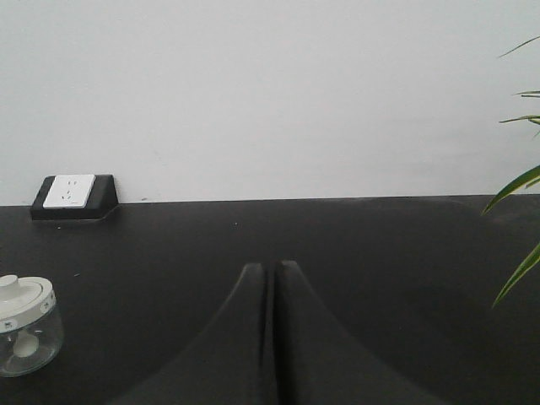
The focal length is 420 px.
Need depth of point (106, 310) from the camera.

546 mm

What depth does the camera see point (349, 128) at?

860 mm

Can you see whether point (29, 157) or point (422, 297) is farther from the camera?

point (29, 157)

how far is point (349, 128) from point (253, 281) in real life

790 mm

